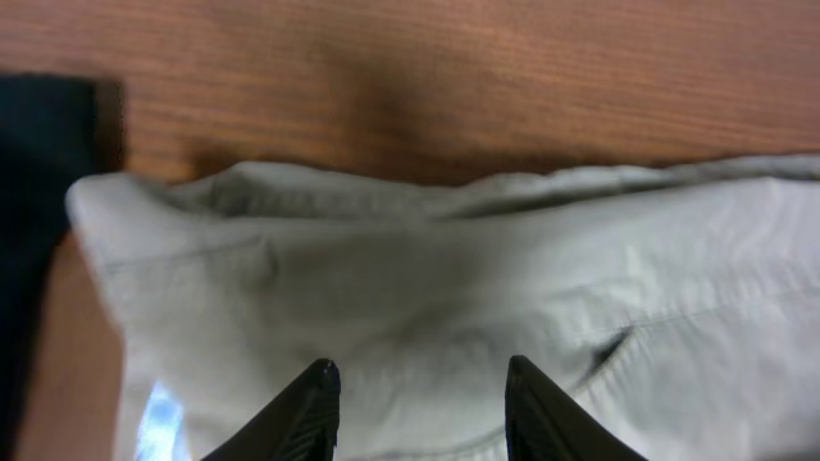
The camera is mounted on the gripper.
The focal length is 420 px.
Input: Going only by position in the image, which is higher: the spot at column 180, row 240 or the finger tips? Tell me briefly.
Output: The spot at column 180, row 240 is higher in the image.
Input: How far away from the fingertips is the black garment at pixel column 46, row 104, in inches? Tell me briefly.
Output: About 6.9 in.
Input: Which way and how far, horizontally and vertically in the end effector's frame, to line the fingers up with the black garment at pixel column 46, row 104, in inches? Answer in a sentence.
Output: The gripper should go 5.6 in to the left and 1.8 in up.
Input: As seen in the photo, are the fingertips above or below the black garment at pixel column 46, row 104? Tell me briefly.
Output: The fingertips appear below the black garment at pixel column 46, row 104 in the photo.
